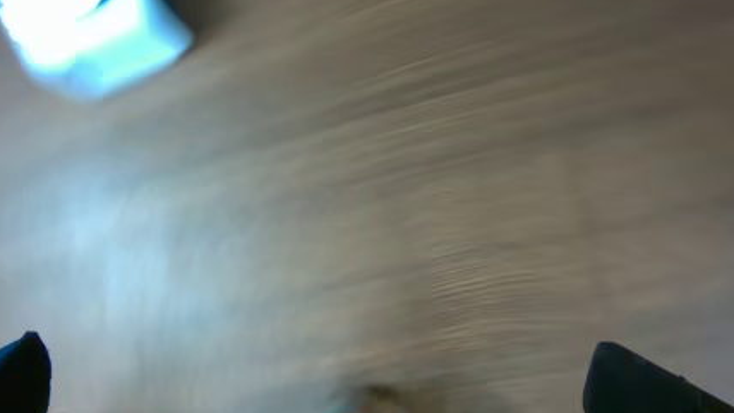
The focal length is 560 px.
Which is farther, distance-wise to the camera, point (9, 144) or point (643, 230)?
point (9, 144)

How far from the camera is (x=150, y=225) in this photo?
15.10 inches

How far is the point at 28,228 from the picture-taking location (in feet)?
1.319

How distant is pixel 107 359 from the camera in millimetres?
389

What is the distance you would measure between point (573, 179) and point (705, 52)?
0.100m

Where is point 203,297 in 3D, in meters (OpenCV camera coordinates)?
(-0.112, 0.062, 0.376)

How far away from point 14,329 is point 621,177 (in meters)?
0.432

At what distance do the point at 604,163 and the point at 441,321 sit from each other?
0.133 metres

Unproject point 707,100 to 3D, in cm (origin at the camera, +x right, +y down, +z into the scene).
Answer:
(18.9, -6.0, 32.3)

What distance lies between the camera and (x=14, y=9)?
12.78 inches

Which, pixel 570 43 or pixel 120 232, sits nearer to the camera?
pixel 570 43

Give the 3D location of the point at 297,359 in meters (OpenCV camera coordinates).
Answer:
(-0.046, 0.098, 0.364)

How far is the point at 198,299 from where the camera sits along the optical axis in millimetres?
377

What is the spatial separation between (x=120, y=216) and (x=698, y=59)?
38.1cm

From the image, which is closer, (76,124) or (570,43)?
(570,43)

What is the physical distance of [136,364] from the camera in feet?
1.262

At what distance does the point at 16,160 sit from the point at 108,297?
0.437ft

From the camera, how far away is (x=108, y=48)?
337 mm

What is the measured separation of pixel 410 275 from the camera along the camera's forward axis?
13.85 inches

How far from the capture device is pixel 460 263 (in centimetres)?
34.7

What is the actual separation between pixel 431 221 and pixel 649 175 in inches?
4.92
